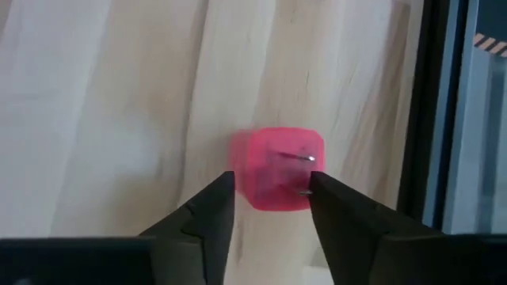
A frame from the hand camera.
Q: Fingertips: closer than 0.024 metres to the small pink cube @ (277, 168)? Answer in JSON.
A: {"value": true}
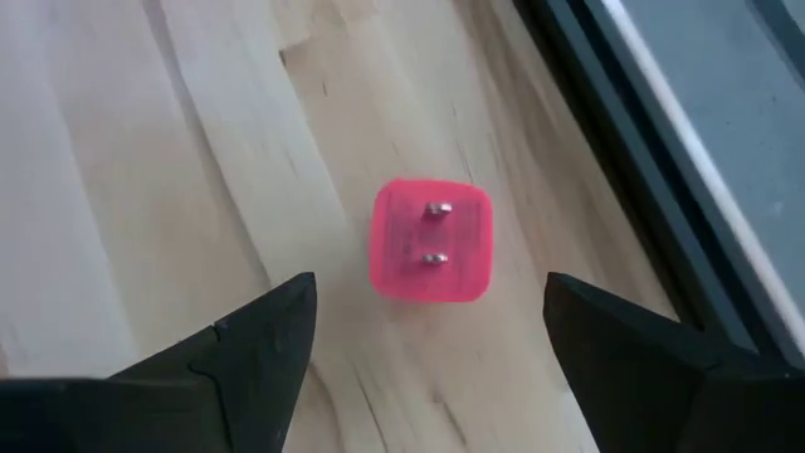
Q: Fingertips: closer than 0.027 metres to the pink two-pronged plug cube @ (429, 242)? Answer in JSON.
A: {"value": true}
